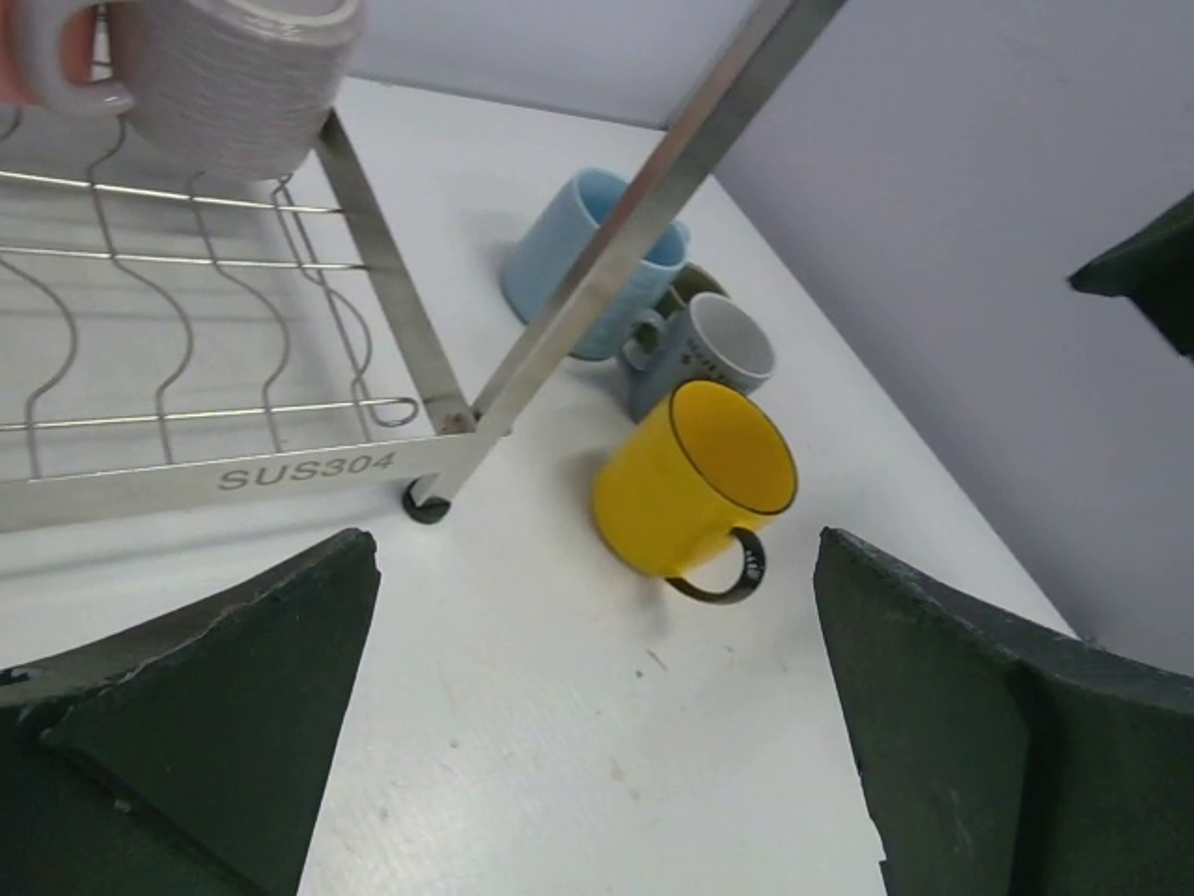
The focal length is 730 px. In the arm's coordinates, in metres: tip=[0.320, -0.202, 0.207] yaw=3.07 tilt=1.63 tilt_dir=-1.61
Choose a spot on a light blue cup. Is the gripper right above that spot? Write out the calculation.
Light blue cup: at (556, 238)
Where the gripper would land: (325, 802)
Offset right in the image ≈ 0.037 m
Offset up in the image ≈ 0.322 m
Image right, in the arm's axes = (cos(yaw), sin(yaw)) = (cos(3.07), sin(3.07)) = (-0.997, 0.072)
Image up, in the arm's axes = (-sin(yaw), cos(yaw)) = (-0.072, -0.997)
Move = offset right × image right + offset up × image up = 0.037 × (-0.997, 0.072) + 0.322 × (-0.072, -0.997) = (-0.060, -0.318) m
Goal = tip + move = (0.320, -0.202) + (-0.060, -0.318) = (0.260, -0.520) m
Distance to move = √((-0.060)² + (-0.318)²) = 0.324 m
Lined up (within 0.02 m)? 0.324 ≥ 0.02, so no
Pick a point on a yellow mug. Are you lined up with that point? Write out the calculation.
Yellow mug: at (691, 465)
Where the gripper would land: (325, 802)
Offset right in the image ≈ 0.114 m
Offset up in the image ≈ 0.156 m
Image right, in the arm's axes = (cos(yaw), sin(yaw)) = (cos(3.07), sin(3.07)) = (-0.997, 0.072)
Image up, in the arm's axes = (-sin(yaw), cos(yaw)) = (-0.072, -0.997)
Move = offset right × image right + offset up × image up = 0.114 × (-0.997, 0.072) + 0.156 × (-0.072, -0.997) = (-0.125, -0.147) m
Goal = tip + move = (0.320, -0.202) + (-0.125, -0.147) = (0.195, -0.349) m
Distance to move = √((-0.125)² + (-0.147)²) = 0.193 m
Lined up (within 0.02 m)? 0.193 ≥ 0.02, so no
